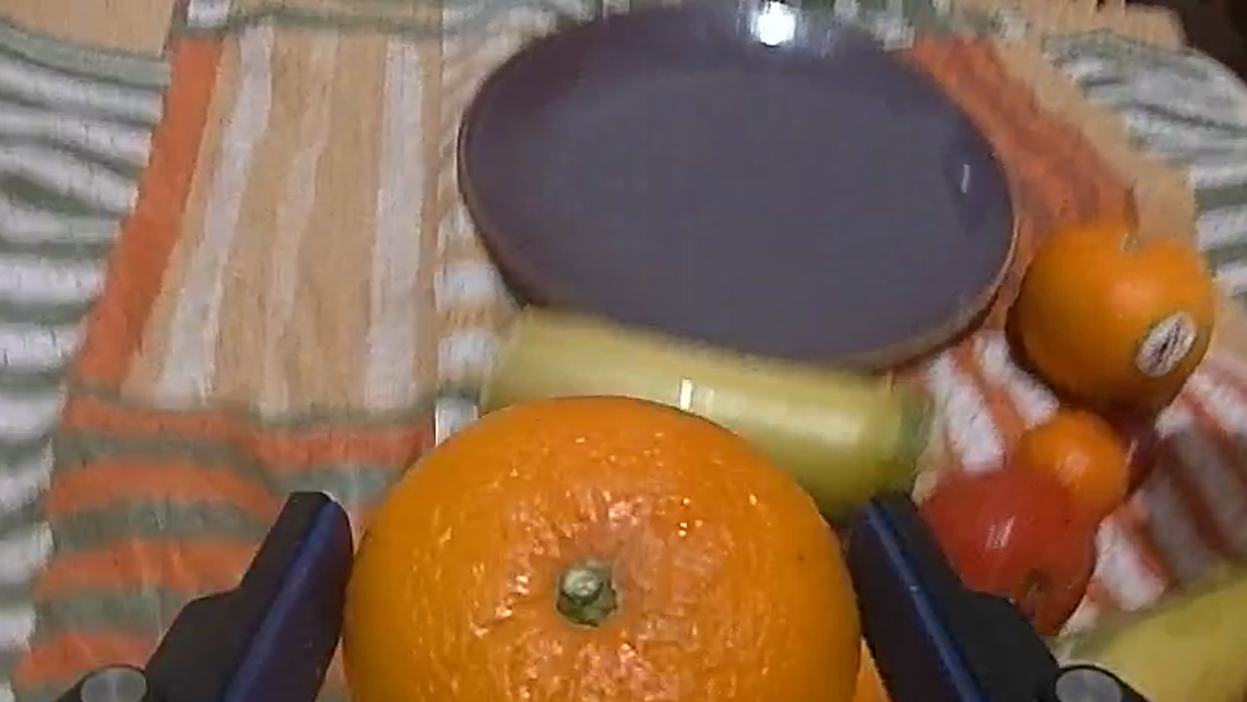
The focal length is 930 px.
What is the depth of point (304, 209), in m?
0.30
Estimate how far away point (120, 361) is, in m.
0.24
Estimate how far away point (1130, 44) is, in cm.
42.5
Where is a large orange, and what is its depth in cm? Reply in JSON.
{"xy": [598, 612], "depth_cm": 8.8}
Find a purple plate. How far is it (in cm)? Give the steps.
Location: (739, 178)
Edge pixels: (469, 108), (1011, 238)
Apparent span = sqrt((1011 - 469)^2 + (238 - 108)^2) = 557 px
Real span: about 19.2 cm
Depth = focal length * real span / apparent span = 930 * 19.2 / 557 = 32.1 cm
